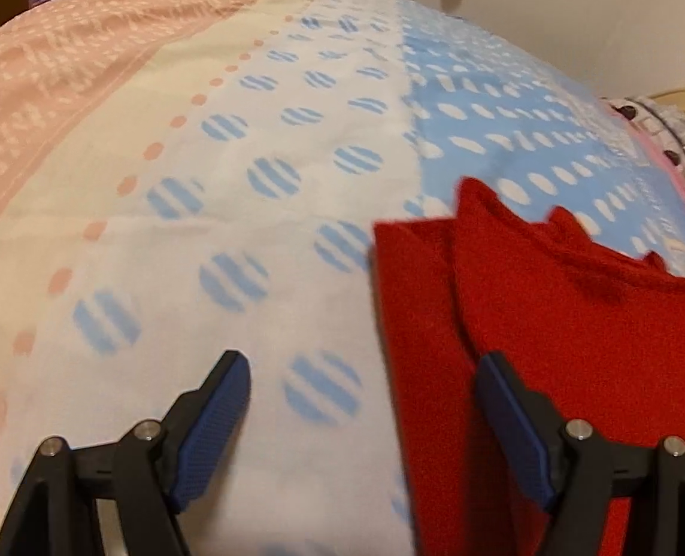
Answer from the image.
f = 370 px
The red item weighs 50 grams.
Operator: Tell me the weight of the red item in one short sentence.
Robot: The red item weighs 50 grams.
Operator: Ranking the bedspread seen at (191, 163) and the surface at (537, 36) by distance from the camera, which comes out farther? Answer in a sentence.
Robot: The surface at (537, 36) is the farther one.
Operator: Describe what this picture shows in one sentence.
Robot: A gripper with two dark, blue-padded fingers is held over a folded red cloth lying on a bedspread patterned with dots and striped circles.
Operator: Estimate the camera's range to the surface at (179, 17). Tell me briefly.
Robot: 288 millimeters.
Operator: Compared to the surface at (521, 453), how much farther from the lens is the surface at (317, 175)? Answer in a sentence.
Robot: That's about 119 millimeters.
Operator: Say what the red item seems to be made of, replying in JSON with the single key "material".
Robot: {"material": "fabric"}
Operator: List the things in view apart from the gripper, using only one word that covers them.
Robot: Textiles
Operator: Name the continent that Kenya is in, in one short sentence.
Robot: Kenya is in Africa.
